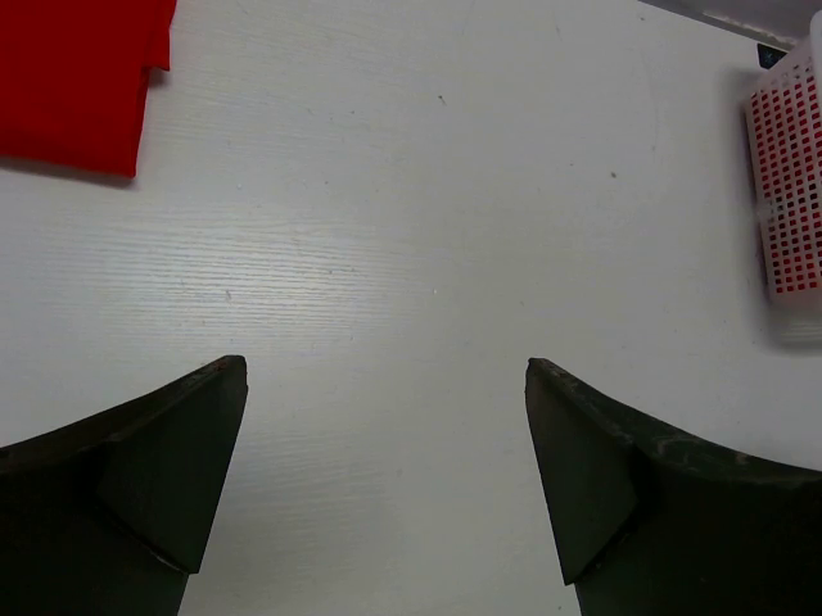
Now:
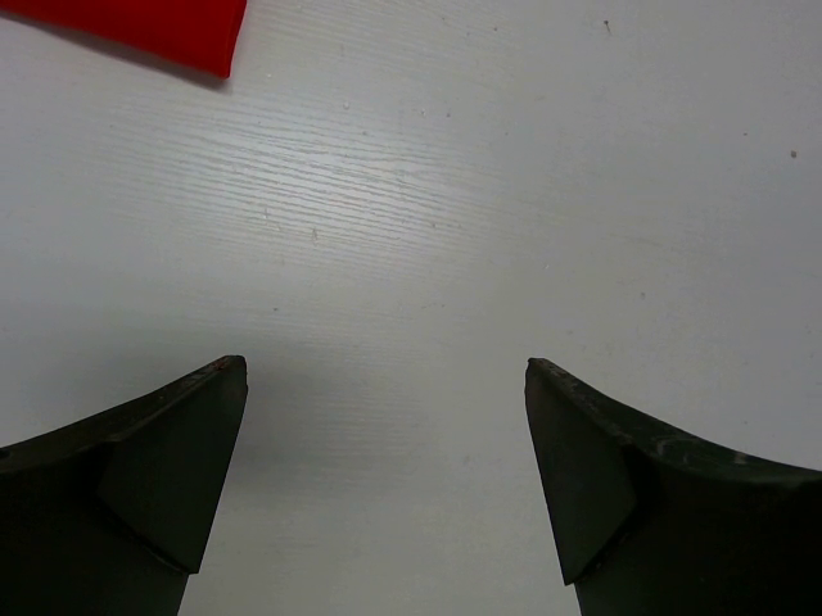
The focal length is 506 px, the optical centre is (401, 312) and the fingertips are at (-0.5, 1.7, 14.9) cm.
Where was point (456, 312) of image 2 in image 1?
[365, 342]
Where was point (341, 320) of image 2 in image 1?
[262, 364]
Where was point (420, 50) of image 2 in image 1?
[294, 136]
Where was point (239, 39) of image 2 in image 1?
[141, 144]
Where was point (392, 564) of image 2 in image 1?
[350, 585]
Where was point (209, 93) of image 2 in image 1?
[120, 192]
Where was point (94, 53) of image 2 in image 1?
[12, 172]
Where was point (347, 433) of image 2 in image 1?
[284, 466]
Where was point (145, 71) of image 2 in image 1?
[61, 181]
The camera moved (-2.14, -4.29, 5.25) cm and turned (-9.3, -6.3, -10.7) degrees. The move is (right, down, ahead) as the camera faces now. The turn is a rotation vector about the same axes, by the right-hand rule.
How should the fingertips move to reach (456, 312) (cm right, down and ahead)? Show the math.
Match in image 1: (365, 342)
Lens distortion: small
Without the rotation = (365, 342) rotated by (9.3, 6.3, 10.7) degrees = (423, 258)
Disparity in y = 258 − 312 = -54 px
Pixels from centre = 258 − 312 = -54 px
Depth = (focal length × move down − pixels from centre × move ahead) ÷ disparity = (506 × (-4.29) − (-54) × 5.25) ÷ (-54) = (-2170.74 − (-283.5)) ÷ (-54) = -1887.24 ÷ (-54) = 34.9 cm
Right of the camera = (x − centre x) × depth ÷ focal length = (456 − 401) × 34.9 ÷ 506 = 3.8 cm
Down from the camera = (y − centre y) × depth ÷ focal length = (312 − 312) × 34.9 ÷ 506 = 0.0 cm
From the fingertips = (right, down, depth) − fingertips = (3.8, 0.0, 34.9) − (-0.5, 1.7, 14.9) = (4.3, -1.7, 20.0) cm
Would closing now pinch that exact spot? no
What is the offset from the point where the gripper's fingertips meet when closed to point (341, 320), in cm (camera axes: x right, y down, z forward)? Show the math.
Match in image 1: (262, 364)
Lens distortion: small
Without the rotation = (262, 364) rotated by (9.3, 6.3, 10.7) degrees = (321, 261)
Disparity in y = 261 − 320 = -59 px
Pixels from centre = 261 − 312 = -51 px
Depth = (focal length × move down − pixels from centre × move ahead) ÷ disparity = (506 × (-4.29) − (-51) × 5.25) ÷ (-59) = (-2170.74 − (-267.75)) ÷ (-59) = -1902.99 ÷ (-59) = 32.3 cm
Right of the camera = (x − centre x) × depth ÷ focal length = (341 − 401) × 32.3 ÷ 506 = -3.8 cm
Down from the camera = (y − centre y) × depth ÷ focal length = (320 − 312) × 32.3 ÷ 506 = 0.5 cm
From the fingertips = (right, down, depth) − fingertips = (-3.8, 0.5, 32.3) − (-0.5, 1.7, 14.9) = (-3.3, -1.2, 17.4) cm
Would closing now pinch that exact spot? no
